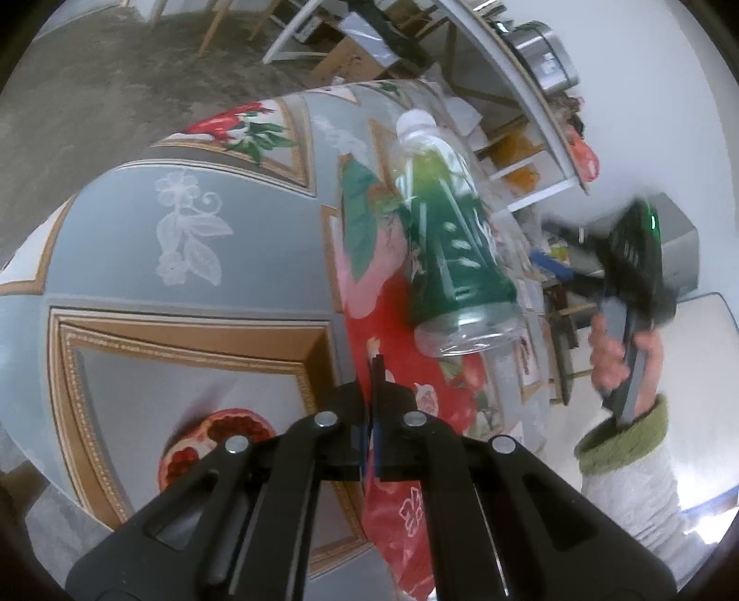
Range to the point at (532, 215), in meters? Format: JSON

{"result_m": 1.689}

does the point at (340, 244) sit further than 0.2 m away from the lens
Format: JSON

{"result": false}

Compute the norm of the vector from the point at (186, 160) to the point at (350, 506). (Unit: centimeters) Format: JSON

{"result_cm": 19.6}

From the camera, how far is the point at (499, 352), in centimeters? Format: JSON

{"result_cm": 30.5}

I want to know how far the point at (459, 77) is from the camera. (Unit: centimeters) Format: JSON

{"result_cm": 138.0}

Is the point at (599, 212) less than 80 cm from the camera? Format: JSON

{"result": false}

